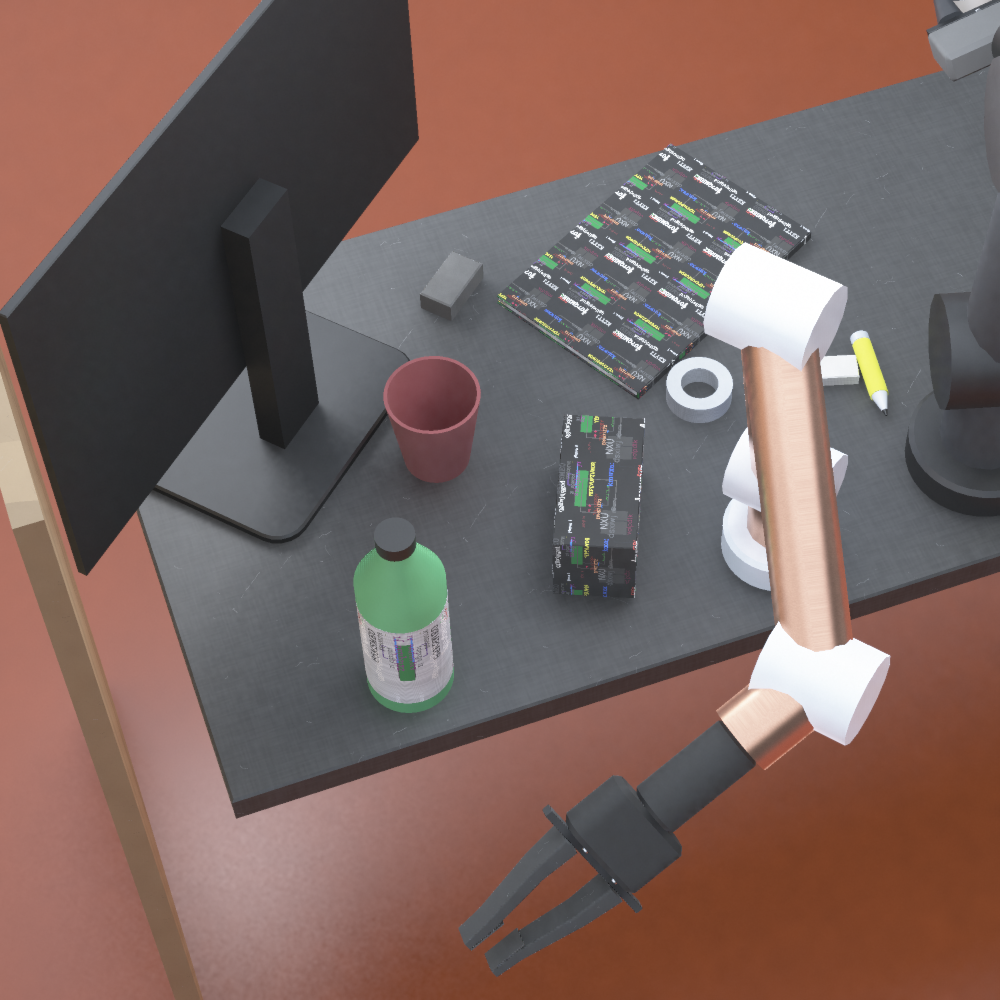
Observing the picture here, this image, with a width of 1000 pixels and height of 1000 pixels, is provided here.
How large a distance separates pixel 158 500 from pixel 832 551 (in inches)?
24.91

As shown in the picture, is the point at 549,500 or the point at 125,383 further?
the point at 549,500

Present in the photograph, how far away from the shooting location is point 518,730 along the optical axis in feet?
8.507

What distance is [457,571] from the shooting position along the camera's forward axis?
1.969 m

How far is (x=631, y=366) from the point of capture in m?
2.070

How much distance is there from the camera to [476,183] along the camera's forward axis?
9.966 feet

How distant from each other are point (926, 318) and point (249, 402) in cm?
59.0

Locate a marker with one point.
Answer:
(870, 369)

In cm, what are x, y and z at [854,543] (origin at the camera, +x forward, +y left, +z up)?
(197.4, -28.9, -3.5)

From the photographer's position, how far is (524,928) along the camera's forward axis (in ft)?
5.587

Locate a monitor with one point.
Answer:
[222,287]

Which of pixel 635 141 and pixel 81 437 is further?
pixel 635 141

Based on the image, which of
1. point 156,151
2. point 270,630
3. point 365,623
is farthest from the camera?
point 270,630

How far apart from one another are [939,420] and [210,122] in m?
0.659

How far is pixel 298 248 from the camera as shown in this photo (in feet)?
6.432

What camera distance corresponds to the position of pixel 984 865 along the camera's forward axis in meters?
2.489

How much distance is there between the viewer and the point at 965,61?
185.7cm

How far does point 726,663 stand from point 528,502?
2.260 ft

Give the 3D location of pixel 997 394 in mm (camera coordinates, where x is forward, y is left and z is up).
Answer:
(1867, -383, 81)
